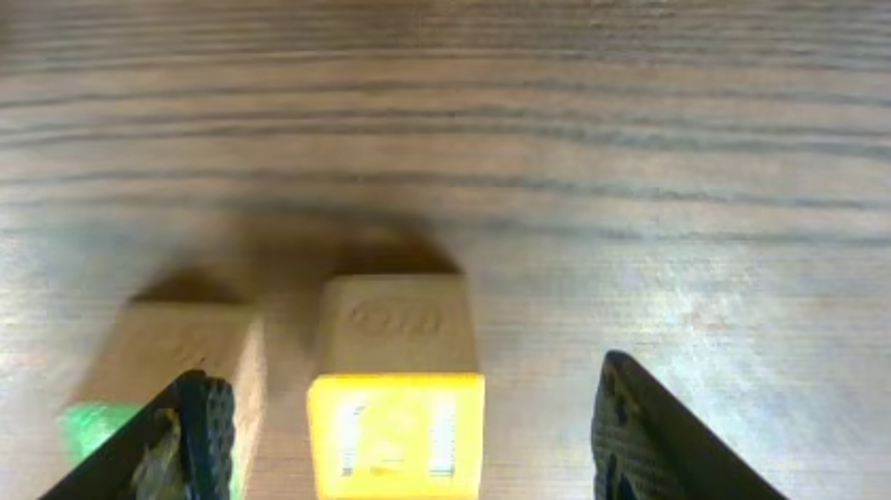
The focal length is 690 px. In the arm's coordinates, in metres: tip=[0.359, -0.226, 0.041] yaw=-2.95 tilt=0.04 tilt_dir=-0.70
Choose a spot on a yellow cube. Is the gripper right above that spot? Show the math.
Yellow cube: pixel (398, 388)
Spot straight below the gripper: (390, 217)
Offset right in the image ≈ 0.002 m
Offset up in the image ≈ -0.017 m
Image right, in the arm's axes = (cos(yaw), sin(yaw)) = (cos(-2.95), sin(-2.95)) = (-0.982, -0.190)
Image up, in the arm's axes = (-sin(yaw), cos(yaw)) = (0.190, -0.982)
Move = offset right × image right + offset up × image up = 0.002 × (-0.982, -0.190) + (-0.017) × (0.190, -0.982) = (-0.005, 0.016) m
Target = tip + move = (0.359, -0.226) + (-0.005, 0.016) = (0.354, -0.210) m
Distance to move = √((-0.005)² + 0.016²) = 0.017 m
Lined up (within 0.02 m)? 0.017 < 0.02, so yes
